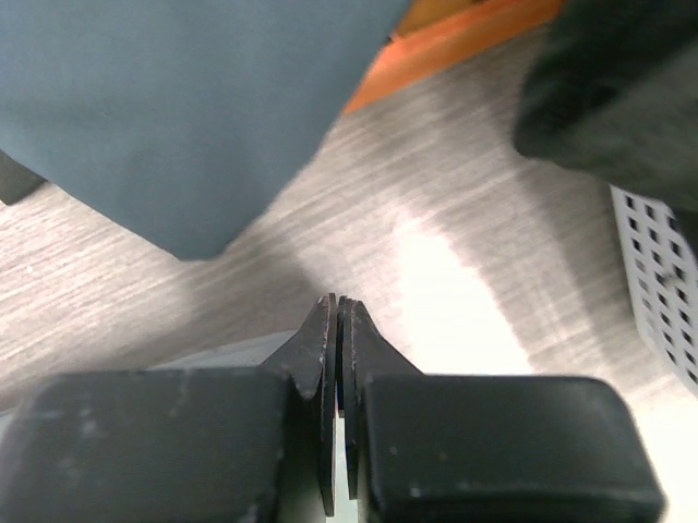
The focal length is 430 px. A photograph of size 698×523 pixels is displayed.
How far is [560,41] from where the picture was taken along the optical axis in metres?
0.106

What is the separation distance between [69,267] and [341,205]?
0.439 feet

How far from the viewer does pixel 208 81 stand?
5.23 inches

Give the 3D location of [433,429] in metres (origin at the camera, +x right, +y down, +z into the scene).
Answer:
(0.007, 0.014, 0.035)

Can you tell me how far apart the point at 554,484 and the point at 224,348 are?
198 mm

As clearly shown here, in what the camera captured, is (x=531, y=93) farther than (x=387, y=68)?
No

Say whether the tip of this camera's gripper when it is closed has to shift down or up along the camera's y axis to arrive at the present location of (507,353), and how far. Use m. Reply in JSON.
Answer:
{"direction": "down", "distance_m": 0.031}

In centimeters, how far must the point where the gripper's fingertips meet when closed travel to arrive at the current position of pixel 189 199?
6.7

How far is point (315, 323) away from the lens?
4.59 inches

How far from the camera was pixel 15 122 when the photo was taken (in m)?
0.145

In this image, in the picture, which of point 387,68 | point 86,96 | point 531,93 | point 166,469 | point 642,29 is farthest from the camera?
point 387,68

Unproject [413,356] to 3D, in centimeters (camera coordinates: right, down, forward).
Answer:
(3.2, 4.9, 21.9)

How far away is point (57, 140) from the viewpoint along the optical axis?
0.146m

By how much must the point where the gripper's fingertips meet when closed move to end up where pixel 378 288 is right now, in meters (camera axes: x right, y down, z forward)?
(0.017, -0.004, 0.065)

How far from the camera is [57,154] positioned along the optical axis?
14.8 cm

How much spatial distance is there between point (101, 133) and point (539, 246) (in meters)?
0.200

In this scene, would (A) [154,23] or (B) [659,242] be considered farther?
(B) [659,242]

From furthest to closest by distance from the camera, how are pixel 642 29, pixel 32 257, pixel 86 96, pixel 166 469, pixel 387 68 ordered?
pixel 32 257 → pixel 387 68 → pixel 86 96 → pixel 642 29 → pixel 166 469

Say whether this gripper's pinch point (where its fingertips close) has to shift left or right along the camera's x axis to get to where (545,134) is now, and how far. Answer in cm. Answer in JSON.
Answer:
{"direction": "right", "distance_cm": 5.1}

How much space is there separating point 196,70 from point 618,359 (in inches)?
9.56

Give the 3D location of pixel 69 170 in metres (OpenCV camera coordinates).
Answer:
(-0.100, -0.032, 0.150)

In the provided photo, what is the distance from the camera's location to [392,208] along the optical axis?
0.212 meters

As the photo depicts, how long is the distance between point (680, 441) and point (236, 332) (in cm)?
24.7

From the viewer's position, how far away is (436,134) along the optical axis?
0.693 ft

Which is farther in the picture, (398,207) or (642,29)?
(398,207)

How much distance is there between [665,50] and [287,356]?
0.334ft

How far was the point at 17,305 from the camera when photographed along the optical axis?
20.1 centimetres
